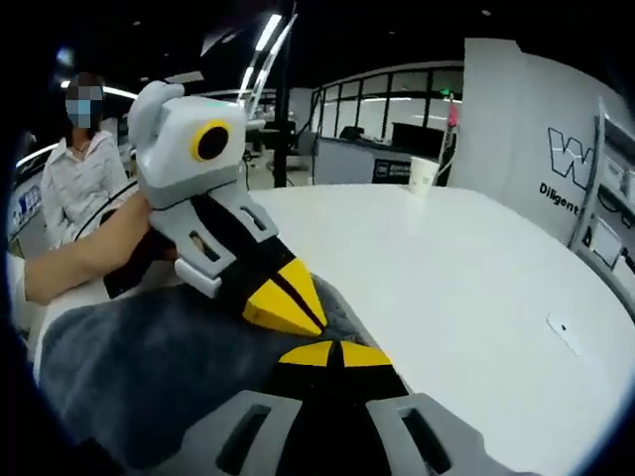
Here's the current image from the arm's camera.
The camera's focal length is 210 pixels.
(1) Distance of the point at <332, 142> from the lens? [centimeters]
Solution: The point at <332, 142> has a depth from the camera of 232.2 cm.
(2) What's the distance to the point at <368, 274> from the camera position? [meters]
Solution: From the viewpoint of this photo, the point at <368, 274> is 0.193 m away.
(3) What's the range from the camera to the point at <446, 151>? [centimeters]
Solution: The point at <446, 151> sits 199.0 cm from the camera.
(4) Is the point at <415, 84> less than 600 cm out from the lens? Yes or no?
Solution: yes
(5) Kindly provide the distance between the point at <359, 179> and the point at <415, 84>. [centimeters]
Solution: In the real scene, the point at <359, 179> and the point at <415, 84> are separated by 270.2 cm, point to point.
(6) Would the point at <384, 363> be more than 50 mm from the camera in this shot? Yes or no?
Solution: yes
